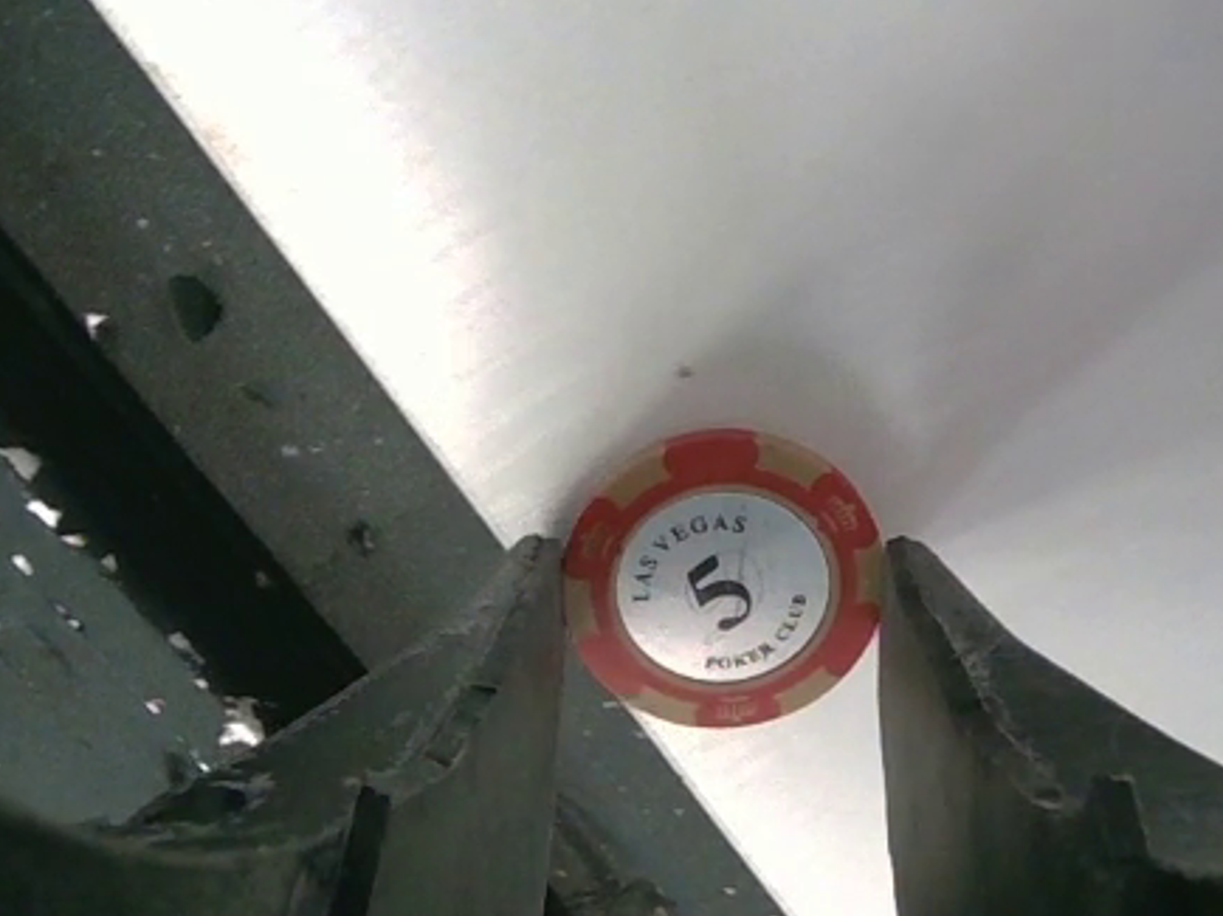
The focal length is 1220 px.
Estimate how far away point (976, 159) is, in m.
0.140
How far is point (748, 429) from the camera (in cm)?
14.8
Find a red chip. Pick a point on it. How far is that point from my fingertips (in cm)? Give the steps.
Where the fingertips would meet: at (727, 561), depth ≈ 14.9 cm
Red chip: at (725, 536), depth ≈ 14.2 cm
Forward = object depth − fingertip depth = 14.2 − 14.9 = -0.7 cm
Right of the fingertips ≈ 0.0 cm
Down from the fingertips ≈ -0.4 cm
Total distance = √(forward² + right² + down²) = √((-0.7)² + 0.0² + (-0.4)²) = 0.8 cm
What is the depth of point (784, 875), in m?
0.174
